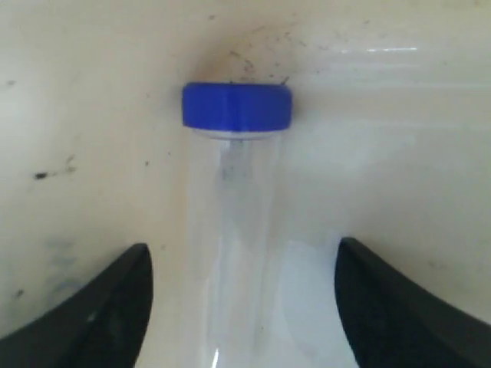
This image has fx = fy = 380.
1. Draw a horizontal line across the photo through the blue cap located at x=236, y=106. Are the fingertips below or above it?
below
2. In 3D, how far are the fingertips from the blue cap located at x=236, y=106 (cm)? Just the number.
5.3
